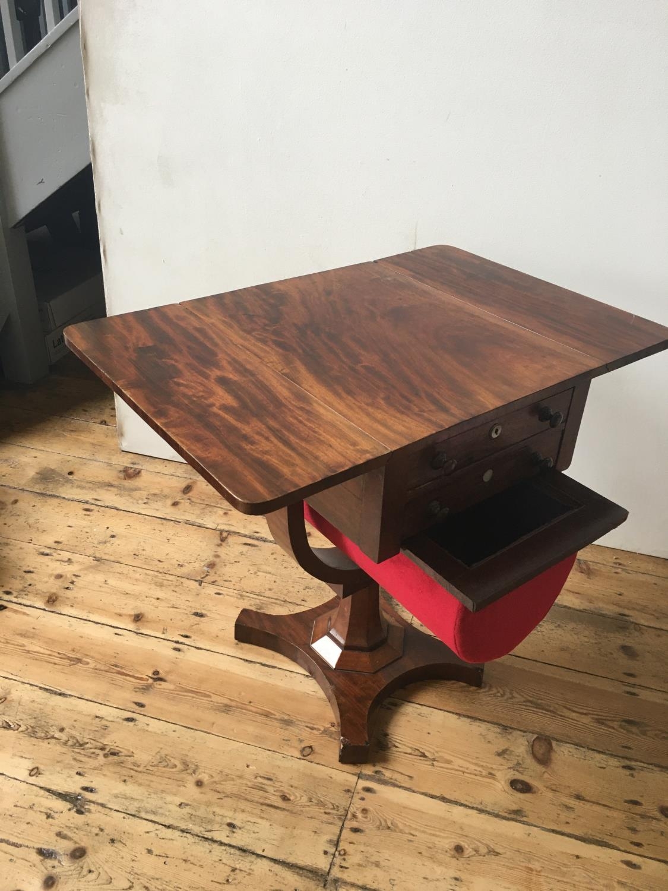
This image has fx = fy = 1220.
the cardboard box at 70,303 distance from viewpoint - 3.46 metres
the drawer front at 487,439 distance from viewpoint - 1.89 metres
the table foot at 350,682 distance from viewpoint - 2.29 metres
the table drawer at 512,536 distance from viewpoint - 2.01 metres
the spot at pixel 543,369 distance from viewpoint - 1.89 metres
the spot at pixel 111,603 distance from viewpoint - 2.53 metres
